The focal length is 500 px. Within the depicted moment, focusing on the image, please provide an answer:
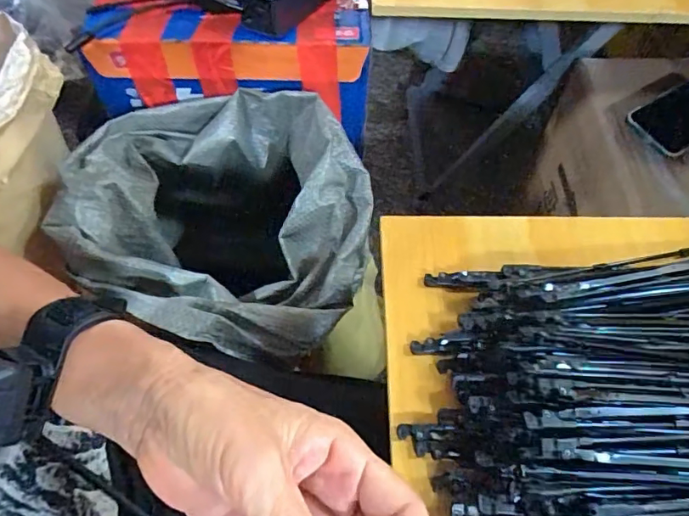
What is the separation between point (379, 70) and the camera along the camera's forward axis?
1.211 m

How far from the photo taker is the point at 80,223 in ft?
1.634

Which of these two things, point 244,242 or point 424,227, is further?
point 244,242

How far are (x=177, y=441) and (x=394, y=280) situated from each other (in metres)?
0.182

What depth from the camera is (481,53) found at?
1062mm

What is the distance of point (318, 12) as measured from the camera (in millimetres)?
595

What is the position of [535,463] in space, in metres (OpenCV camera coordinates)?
(0.092, 0.099, 0.239)

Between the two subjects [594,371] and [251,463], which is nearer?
[251,463]

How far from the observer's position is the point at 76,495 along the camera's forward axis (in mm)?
297

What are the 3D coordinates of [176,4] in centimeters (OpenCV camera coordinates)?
(-19.6, -29.7, 58.0)

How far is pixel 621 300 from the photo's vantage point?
0.982 ft

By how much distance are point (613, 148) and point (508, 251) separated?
1.393ft

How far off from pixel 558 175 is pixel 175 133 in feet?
1.825

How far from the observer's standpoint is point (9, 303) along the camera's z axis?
0.274m

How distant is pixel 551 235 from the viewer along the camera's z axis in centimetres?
35.7

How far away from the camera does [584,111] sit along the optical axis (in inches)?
26.93

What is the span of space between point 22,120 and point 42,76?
0.045m

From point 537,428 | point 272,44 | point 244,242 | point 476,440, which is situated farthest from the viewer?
point 244,242

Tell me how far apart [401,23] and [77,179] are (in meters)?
0.605

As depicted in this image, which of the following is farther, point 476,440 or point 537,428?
point 476,440

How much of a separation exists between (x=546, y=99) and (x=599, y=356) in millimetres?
598

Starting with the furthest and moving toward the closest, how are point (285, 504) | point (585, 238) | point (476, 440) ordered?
point (585, 238), point (476, 440), point (285, 504)

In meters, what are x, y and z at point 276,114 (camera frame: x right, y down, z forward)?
(-0.082, -0.173, 0.600)
